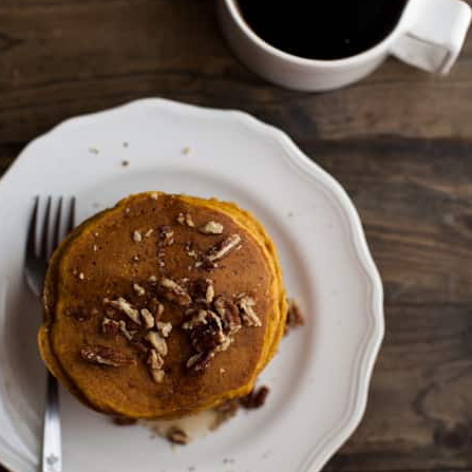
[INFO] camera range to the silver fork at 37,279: 64 cm.
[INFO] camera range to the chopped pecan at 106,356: 59 cm.
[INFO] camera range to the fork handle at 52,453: 63 cm.
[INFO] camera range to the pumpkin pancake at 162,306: 59 cm.
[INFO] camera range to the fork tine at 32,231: 64 cm.
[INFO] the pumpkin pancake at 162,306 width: 12 cm.
